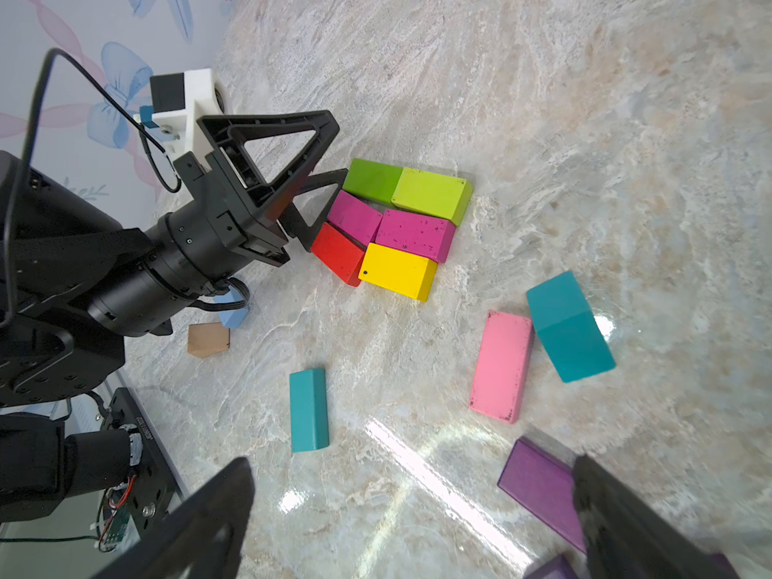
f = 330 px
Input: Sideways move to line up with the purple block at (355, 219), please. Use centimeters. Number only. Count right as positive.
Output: -5.6
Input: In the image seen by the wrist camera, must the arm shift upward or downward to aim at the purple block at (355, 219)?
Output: up
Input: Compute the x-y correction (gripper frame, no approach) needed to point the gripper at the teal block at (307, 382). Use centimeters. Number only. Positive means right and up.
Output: -9.5, -10.1
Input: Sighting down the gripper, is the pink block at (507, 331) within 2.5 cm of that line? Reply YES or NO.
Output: NO
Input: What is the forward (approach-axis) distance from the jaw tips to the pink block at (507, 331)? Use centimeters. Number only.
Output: 10.8
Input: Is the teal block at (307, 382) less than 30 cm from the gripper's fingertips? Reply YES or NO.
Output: YES
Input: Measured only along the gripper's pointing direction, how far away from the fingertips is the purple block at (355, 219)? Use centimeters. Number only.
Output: 21.6
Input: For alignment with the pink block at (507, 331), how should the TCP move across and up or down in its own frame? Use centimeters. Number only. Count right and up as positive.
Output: 5.4, -2.5
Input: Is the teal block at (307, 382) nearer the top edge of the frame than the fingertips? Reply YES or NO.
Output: YES
